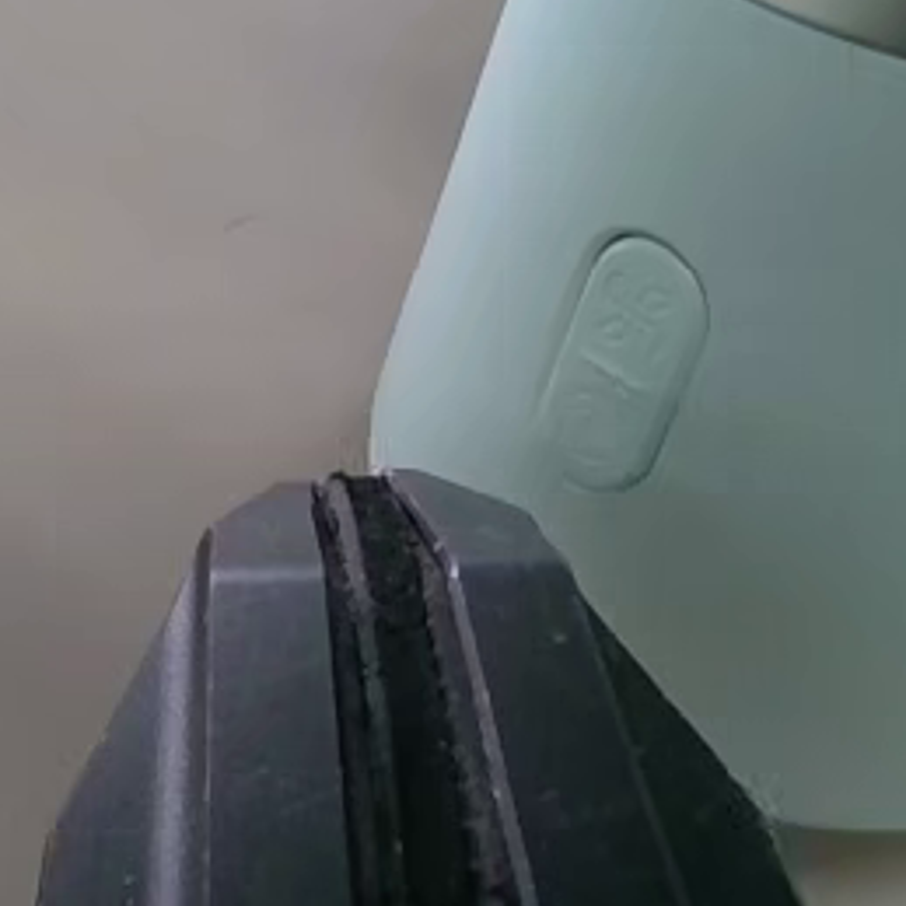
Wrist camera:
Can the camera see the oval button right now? Yes
